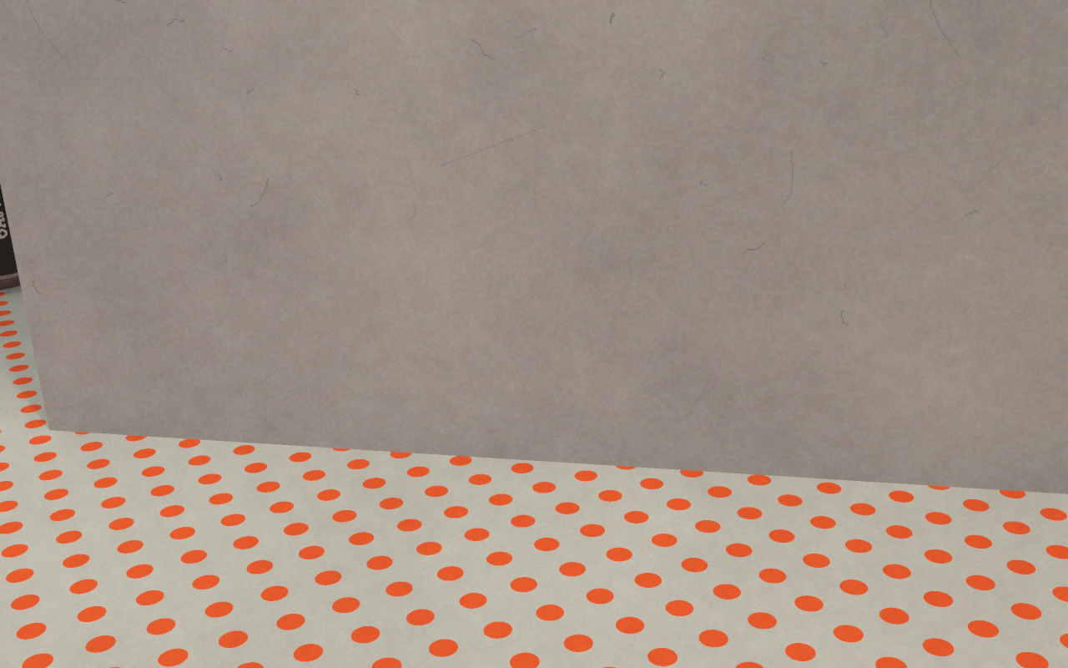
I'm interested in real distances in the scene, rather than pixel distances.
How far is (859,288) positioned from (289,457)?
0.107 meters

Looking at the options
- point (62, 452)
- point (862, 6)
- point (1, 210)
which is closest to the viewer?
point (862, 6)

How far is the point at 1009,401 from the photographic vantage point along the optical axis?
19.6 cm

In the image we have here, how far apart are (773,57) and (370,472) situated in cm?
10.0

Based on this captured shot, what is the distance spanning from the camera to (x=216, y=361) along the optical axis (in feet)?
0.731

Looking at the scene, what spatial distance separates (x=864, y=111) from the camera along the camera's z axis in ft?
0.602

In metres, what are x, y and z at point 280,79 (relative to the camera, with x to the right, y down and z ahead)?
(-0.043, -0.043, 0.200)

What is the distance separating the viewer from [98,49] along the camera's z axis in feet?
0.671

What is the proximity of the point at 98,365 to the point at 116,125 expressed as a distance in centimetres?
4.8

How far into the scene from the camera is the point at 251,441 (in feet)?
0.747

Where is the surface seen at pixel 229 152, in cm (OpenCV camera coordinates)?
(-5.3, -3.2, 20.7)

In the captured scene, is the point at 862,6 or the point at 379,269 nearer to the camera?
the point at 862,6

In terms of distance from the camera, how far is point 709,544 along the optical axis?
7.41 inches

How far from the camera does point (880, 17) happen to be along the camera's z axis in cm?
17.8

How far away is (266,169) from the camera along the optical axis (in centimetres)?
20.7

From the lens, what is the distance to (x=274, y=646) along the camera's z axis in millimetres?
167

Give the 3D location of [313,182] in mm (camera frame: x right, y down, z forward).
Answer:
(-38, -26, 206)

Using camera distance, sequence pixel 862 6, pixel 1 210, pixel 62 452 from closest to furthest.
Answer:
pixel 862 6 < pixel 62 452 < pixel 1 210

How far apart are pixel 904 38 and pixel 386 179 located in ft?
0.284

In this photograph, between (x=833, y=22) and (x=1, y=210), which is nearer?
(x=833, y=22)

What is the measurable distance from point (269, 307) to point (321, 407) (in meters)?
0.021

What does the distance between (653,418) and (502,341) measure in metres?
0.030
